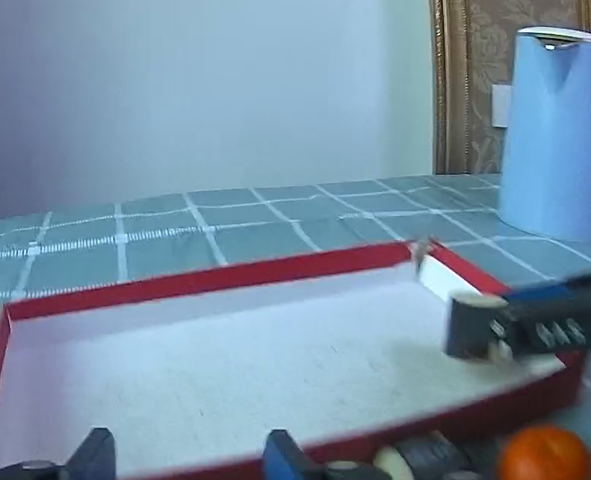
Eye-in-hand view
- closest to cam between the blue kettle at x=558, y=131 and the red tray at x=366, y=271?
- The red tray
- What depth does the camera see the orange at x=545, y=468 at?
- Around 203 millimetres
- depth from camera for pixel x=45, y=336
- Around 340 millimetres
